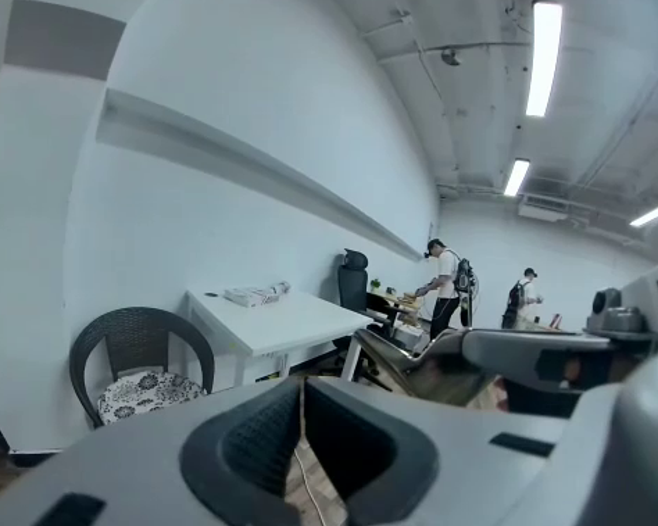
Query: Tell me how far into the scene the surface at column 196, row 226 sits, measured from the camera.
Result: 2.8 ft.
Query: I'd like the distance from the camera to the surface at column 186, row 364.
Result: 2.8 ft.
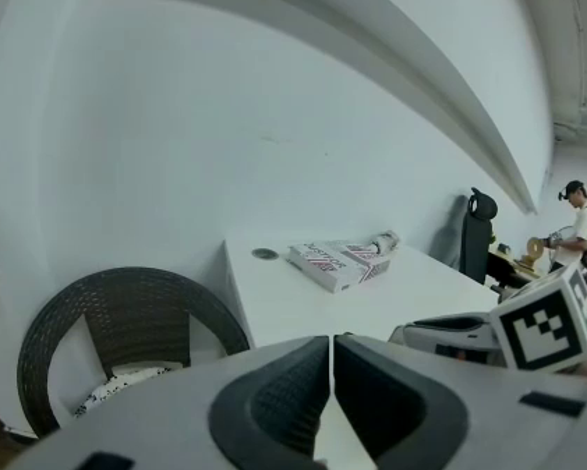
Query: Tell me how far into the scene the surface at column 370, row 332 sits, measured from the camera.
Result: 1.1 ft.
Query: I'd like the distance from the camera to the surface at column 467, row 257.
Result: 2.9 ft.
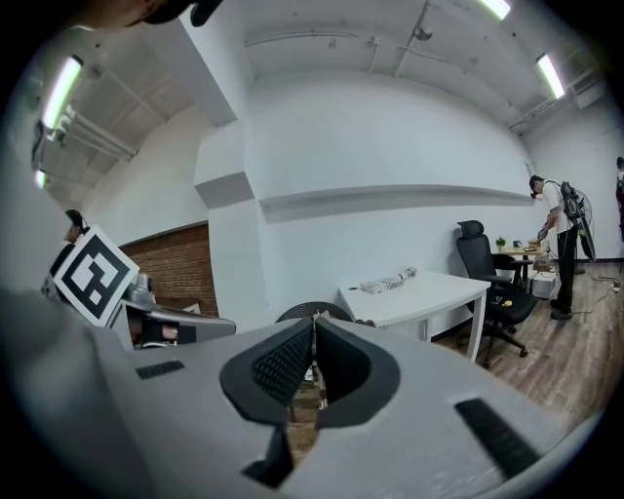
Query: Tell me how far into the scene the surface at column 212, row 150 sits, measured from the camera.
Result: 2.8 ft.
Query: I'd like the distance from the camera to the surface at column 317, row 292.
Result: 3.7 ft.
